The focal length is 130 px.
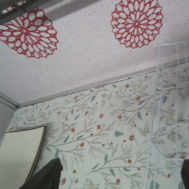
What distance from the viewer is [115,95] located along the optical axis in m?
0.509

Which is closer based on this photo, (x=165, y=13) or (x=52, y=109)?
(x=165, y=13)

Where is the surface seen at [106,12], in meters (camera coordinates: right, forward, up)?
(0.038, 0.404, 0.238)

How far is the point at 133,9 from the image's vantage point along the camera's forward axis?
381 mm

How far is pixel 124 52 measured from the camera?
0.498 meters

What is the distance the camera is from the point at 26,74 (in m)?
0.655

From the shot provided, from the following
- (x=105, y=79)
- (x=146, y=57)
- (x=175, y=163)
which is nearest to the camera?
(x=175, y=163)

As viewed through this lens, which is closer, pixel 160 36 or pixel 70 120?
pixel 160 36

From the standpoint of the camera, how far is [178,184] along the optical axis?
26.7cm

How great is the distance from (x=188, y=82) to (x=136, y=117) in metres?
0.207

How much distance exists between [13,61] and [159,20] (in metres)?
0.577

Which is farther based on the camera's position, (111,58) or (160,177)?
(111,58)

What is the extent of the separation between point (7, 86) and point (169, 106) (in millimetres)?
736

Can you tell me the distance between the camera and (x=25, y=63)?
60.8 cm

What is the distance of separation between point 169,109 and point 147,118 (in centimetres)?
7.1

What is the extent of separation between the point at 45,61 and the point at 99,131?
34.7 cm

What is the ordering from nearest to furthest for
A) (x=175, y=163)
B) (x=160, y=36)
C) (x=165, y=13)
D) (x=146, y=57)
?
(x=175, y=163)
(x=165, y=13)
(x=160, y=36)
(x=146, y=57)

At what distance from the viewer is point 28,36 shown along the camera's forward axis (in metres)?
0.511

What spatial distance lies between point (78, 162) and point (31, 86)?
17.42 inches

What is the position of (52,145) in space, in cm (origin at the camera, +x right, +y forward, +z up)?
(-14.6, 53.1, -17.4)

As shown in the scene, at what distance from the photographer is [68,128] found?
1.758ft

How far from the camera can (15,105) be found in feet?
2.735

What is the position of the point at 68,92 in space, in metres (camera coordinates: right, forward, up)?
(-0.117, 0.667, 0.009)
